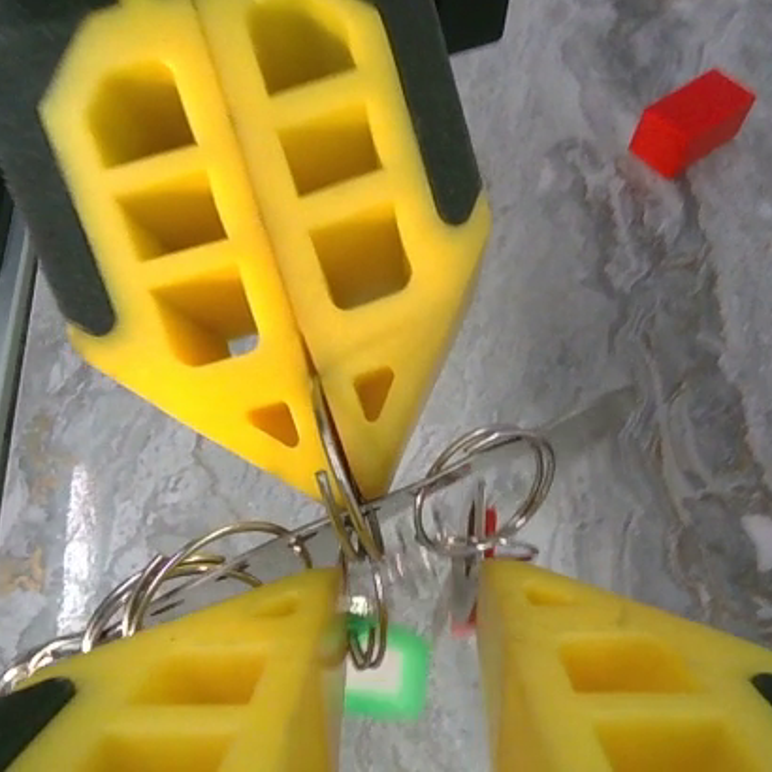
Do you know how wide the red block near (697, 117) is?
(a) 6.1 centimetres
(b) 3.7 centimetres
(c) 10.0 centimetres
b
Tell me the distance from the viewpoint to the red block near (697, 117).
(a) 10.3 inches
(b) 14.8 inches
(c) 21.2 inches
b
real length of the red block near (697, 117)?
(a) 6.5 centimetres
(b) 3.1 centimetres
a
